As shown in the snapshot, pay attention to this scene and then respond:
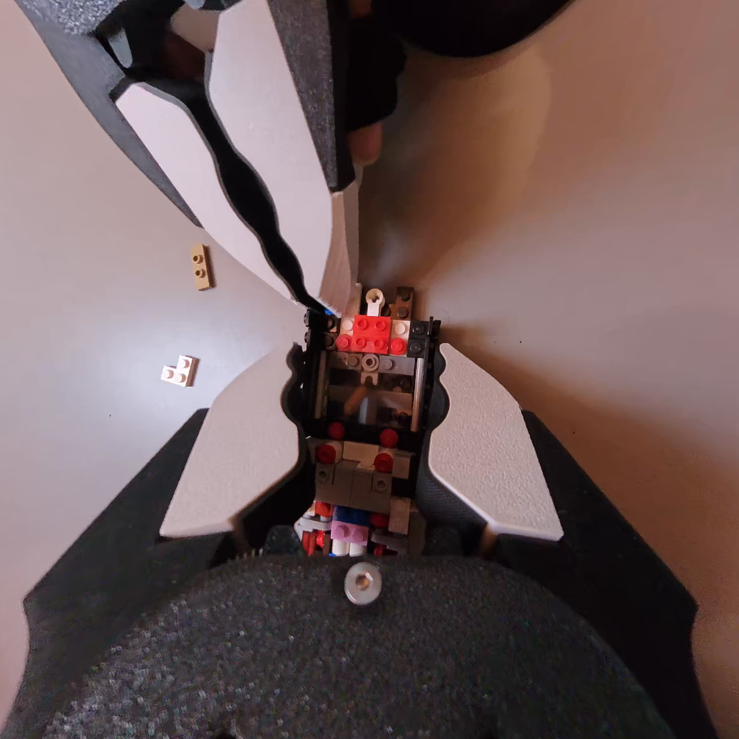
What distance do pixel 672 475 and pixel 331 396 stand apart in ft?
0.475

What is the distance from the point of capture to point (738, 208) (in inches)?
4.83

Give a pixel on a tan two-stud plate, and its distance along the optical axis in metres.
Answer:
(201,267), 0.167 metres

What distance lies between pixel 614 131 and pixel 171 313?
9.06 inches

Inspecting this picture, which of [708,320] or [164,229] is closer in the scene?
[708,320]

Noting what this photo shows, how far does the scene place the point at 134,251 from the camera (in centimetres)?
17.9

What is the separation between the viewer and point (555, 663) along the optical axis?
0.136ft

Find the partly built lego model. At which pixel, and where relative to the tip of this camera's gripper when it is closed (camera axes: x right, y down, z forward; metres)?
(370, 403), offset (0.001, 0.025, -0.002)

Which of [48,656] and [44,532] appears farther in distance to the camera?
[44,532]

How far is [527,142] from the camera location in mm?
139

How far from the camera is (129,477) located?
0.176 metres

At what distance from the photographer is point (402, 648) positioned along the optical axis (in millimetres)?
42

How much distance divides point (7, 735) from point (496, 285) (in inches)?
6.56

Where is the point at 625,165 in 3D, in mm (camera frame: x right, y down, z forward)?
(108, -86, 131)

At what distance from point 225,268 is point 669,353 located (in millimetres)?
210

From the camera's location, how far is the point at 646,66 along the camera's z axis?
0.427 ft

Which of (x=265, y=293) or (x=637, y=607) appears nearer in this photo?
(x=637, y=607)

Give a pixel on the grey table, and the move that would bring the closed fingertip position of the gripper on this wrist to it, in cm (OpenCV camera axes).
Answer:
(560, 280), offset (8.4, -3.0, -0.8)

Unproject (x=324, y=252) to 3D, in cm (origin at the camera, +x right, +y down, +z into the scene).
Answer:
(-1.5, -4.0, 10.6)

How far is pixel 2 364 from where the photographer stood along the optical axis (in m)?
0.196

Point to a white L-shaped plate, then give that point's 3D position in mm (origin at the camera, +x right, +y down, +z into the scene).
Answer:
[180, 370], at (-103, 1, 168)
